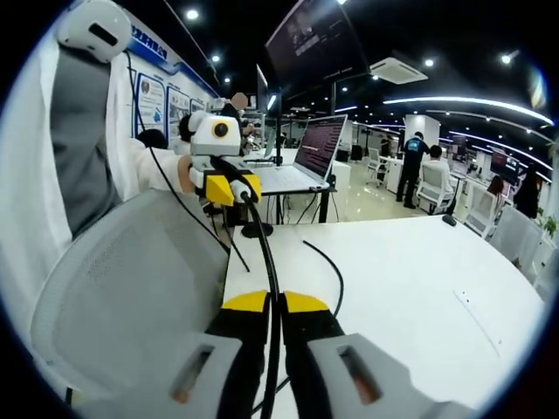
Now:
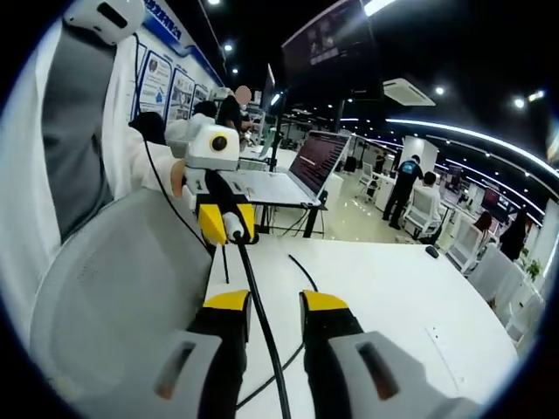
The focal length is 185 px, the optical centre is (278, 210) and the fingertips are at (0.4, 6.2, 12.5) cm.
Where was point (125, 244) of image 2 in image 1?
[137, 242]
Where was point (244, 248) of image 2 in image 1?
[254, 209]
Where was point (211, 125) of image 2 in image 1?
[211, 115]
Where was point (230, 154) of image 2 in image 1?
[232, 139]
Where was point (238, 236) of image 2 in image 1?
[245, 196]
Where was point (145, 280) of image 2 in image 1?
[160, 279]
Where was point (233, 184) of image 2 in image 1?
[238, 164]
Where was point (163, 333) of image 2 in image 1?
[181, 333]
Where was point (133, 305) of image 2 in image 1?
[147, 304]
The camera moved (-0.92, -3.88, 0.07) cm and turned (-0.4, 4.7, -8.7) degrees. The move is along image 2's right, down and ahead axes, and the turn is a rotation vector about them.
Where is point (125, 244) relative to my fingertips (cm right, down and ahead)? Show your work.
Same point in image 1: (137, 242)
Lens distortion: too large to triangulate
Depth by eye ~ 20.3 cm
Right of the camera ~ -23.1 cm
Down from the camera ~ 5.2 cm
From the fingertips = (right, down, depth) - fingertips = (-23.1, 5.2, 20.3) - (0.4, 6.2, 12.5) = (-23.5, -1.0, 7.8) cm
Between the fingers? no
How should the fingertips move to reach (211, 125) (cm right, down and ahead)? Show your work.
Same point in image 1: (211, 115)
Lens distortion: too large to triangulate
Depth by eye ~ 22.1 cm
Right of the camera ~ -9.2 cm
Down from the camera ~ -11.7 cm
From the fingertips = (right, down, depth) - fingertips = (-9.2, -11.7, 22.1) - (0.4, 6.2, 12.5) = (-9.6, -17.9, 9.6) cm
Between the fingers? no
